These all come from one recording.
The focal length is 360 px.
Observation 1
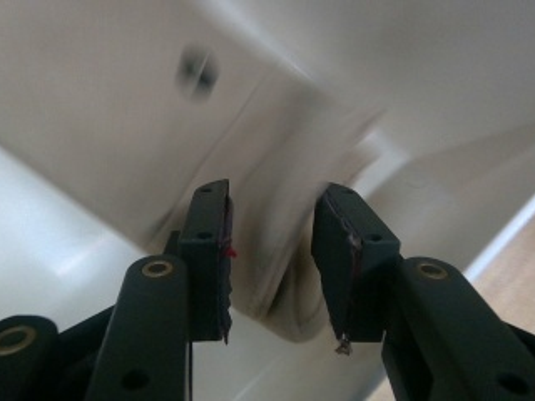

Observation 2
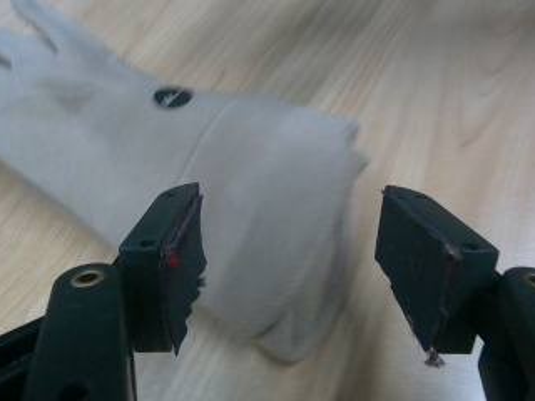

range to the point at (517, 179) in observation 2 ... 13.7cm.
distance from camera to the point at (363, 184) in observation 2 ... 14.8cm.
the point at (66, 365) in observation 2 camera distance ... 4.8cm.
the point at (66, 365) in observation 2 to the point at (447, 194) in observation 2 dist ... 13.3cm.
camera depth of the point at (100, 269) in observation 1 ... 15.9cm.
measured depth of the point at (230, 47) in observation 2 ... 22.1cm.
